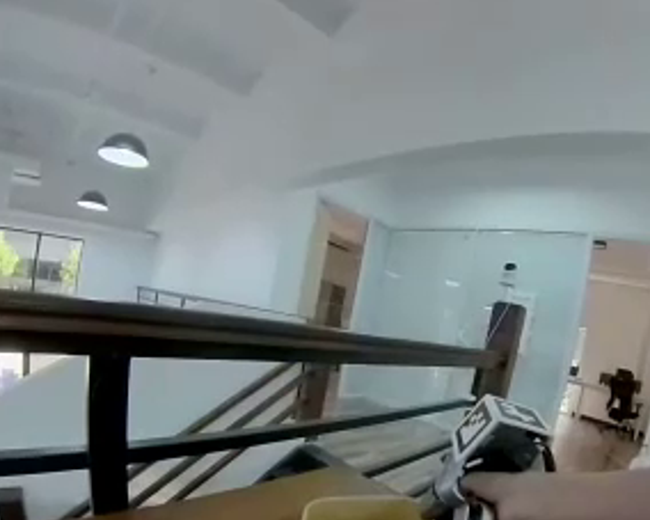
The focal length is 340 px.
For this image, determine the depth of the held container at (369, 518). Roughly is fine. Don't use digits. Thirty-nine centimetres.
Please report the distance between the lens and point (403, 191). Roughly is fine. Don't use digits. Four hundred twenty-three centimetres.
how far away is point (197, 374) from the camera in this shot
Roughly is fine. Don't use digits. One hundred ninety-nine centimetres.
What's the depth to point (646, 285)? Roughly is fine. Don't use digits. Three hundred eighty-six centimetres.
